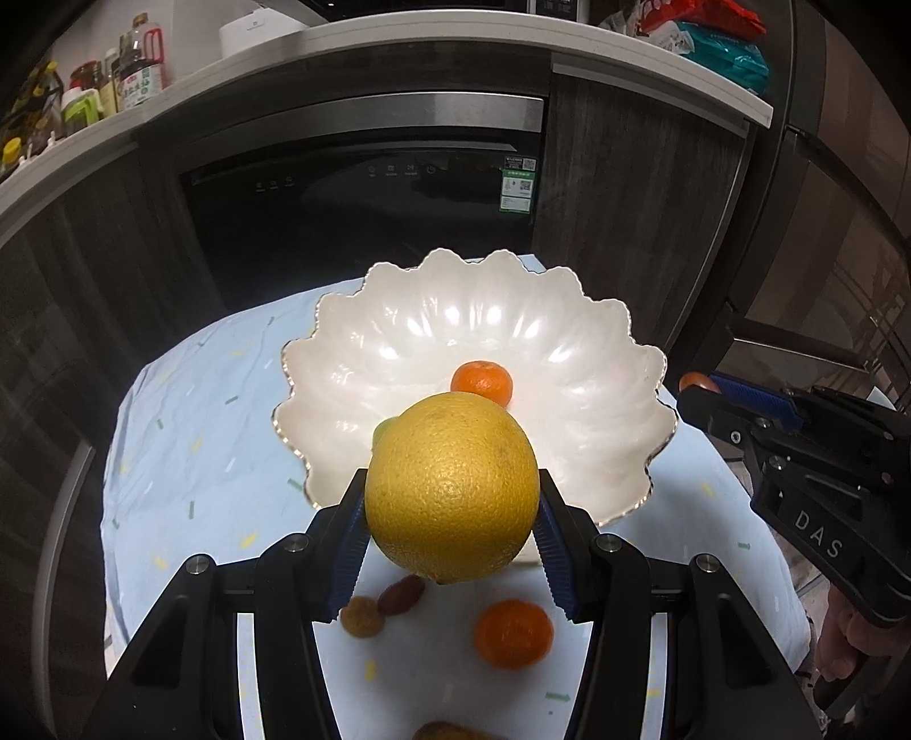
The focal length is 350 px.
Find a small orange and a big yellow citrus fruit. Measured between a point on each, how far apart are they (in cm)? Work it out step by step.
Small orange: at (485, 378), depth ≈ 25.2 cm
Big yellow citrus fruit: at (450, 494), depth ≈ 8.1 cm
Offset across the image ≈ 4.0 cm
Depth offset = 25.2 − 8.1 = 17.1 cm
Total distance = √(offset across the image² + depth offset²) = √(4.0² + 17.1²) = 17.6 cm
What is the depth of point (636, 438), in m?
0.220
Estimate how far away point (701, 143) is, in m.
0.306
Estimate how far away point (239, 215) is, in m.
0.455
